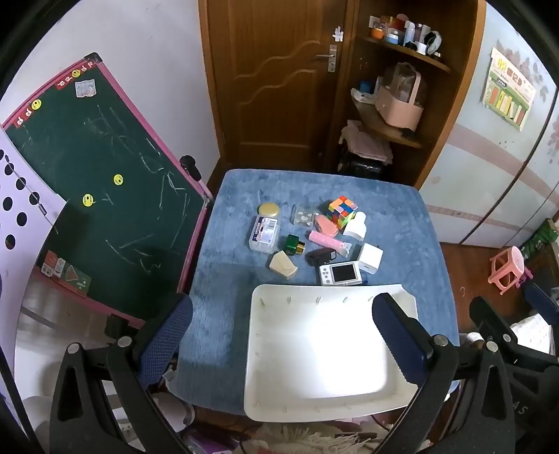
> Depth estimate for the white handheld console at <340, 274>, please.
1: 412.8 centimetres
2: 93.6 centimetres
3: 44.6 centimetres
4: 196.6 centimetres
3
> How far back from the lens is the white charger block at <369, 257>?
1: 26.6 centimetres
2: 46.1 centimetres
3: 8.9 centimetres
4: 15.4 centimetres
2
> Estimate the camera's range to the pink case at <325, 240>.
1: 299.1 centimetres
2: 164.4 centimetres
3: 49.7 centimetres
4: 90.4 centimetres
3
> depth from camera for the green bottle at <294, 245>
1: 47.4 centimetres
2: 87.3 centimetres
1
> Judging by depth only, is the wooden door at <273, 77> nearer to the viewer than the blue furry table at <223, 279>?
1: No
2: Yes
1
